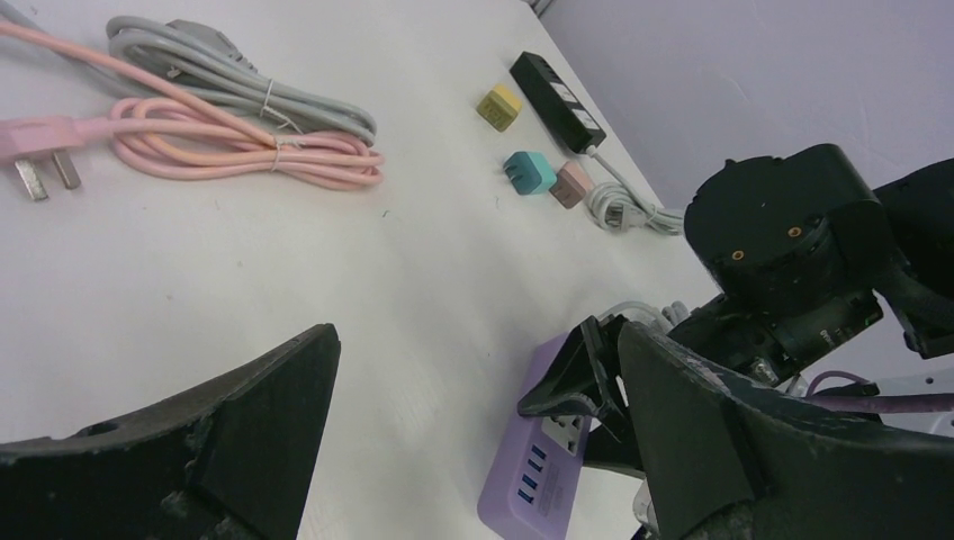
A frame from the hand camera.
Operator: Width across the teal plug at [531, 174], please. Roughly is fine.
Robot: 4 centimeters
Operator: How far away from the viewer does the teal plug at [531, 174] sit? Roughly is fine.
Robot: 50 centimeters
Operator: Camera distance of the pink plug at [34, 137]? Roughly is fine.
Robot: 23 centimeters
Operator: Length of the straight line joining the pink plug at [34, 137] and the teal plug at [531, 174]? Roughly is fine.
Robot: 38 centimeters
